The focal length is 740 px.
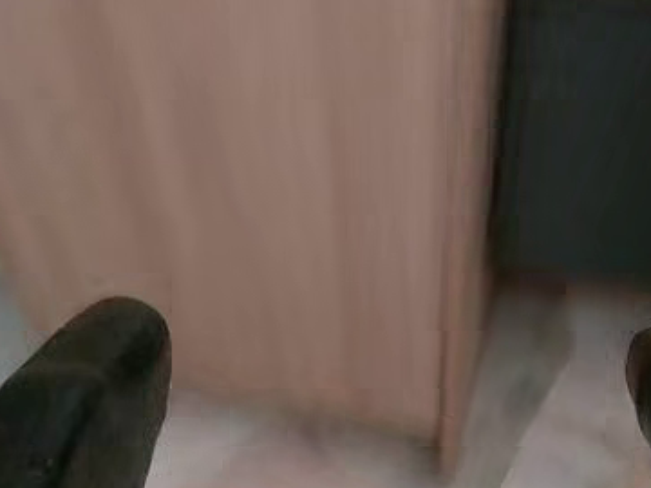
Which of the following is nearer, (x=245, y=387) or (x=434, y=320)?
(x=434, y=320)

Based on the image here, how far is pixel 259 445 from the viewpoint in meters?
0.978

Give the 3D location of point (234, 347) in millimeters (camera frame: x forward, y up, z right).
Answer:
(874, -124, -109)

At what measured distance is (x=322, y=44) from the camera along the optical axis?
1.951ft

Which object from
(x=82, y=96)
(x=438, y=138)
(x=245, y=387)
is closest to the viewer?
(x=438, y=138)

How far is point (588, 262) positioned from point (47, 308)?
66.8cm

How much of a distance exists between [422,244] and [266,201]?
0.155m

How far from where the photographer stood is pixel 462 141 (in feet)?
2.017

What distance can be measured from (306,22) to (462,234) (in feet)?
0.759

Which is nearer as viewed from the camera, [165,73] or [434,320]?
[165,73]

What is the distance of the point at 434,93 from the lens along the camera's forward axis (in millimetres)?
591

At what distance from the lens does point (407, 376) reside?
81.5cm

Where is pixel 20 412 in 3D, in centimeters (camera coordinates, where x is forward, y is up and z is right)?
(7.0, -1.6, -2.9)

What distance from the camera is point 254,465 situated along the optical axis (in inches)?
37.56

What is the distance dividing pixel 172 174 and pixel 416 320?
0.935 ft

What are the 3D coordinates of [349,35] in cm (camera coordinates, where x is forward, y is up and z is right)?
(58.3, 16.0, 1.9)

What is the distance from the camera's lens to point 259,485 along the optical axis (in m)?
0.927

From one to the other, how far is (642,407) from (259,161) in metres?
0.610

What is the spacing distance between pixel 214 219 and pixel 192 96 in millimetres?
138

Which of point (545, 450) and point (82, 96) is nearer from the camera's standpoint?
point (82, 96)

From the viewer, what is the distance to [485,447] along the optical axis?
37.36 inches

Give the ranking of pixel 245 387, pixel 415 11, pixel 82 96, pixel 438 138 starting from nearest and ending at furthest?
pixel 415 11
pixel 438 138
pixel 82 96
pixel 245 387

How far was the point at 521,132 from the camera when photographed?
2.578ft
